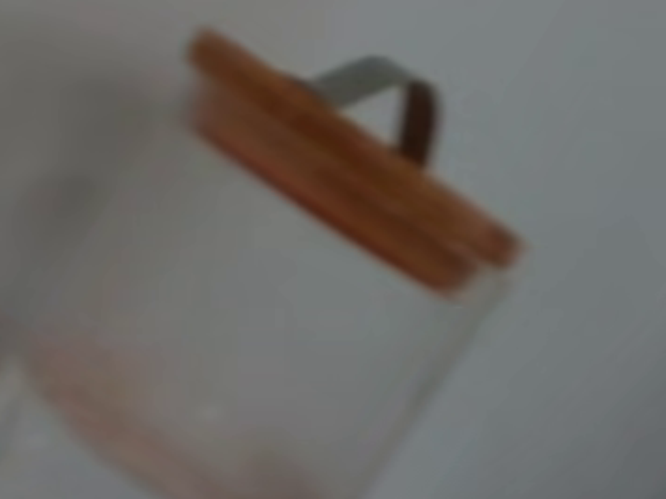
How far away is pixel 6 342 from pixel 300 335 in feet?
0.519

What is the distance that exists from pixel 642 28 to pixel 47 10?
0.379m

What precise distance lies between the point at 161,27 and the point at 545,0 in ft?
0.757

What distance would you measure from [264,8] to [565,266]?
37.6cm

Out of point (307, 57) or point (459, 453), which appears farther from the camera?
point (459, 453)

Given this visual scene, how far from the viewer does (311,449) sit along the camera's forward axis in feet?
1.287

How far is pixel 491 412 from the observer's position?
0.829m

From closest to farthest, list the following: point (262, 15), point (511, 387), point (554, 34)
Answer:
point (262, 15) → point (554, 34) → point (511, 387)

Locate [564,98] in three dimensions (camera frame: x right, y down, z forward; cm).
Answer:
(13.1, -8.6, 64.9)

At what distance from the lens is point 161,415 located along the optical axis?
38.1 cm

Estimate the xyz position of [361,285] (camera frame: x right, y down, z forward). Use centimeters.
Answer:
(1.0, 1.2, 38.2)

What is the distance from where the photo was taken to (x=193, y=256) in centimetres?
40.1

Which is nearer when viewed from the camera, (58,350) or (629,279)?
(58,350)

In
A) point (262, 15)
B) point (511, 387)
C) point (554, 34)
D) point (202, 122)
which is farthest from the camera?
point (511, 387)

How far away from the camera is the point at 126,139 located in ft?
1.484

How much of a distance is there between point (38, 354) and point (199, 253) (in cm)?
6.9

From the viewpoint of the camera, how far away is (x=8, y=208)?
43.6 centimetres

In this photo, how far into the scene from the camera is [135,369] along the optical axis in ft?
1.268

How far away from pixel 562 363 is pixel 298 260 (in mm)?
512

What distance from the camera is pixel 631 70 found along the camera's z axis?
68.0 centimetres

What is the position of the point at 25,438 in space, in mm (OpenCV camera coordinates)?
(-105, 65, 390)

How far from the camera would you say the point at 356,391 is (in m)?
0.392
